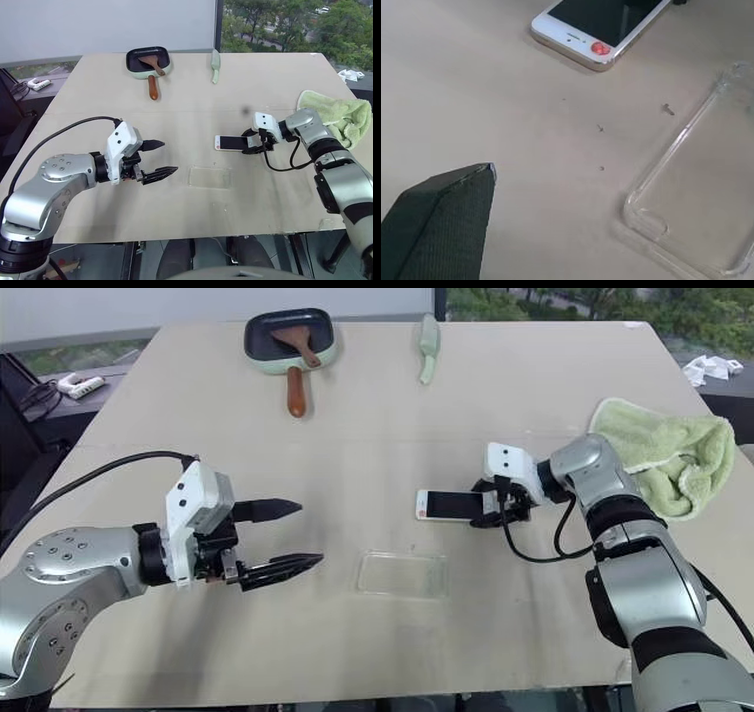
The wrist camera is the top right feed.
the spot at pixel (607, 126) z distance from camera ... 233 mm
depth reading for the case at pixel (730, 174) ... 214 mm
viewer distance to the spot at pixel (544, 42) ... 268 mm
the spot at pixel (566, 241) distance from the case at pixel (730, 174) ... 86 mm
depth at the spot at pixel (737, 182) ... 211 mm
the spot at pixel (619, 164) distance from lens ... 218 mm
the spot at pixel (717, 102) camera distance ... 243 mm
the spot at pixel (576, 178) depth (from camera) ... 213 mm
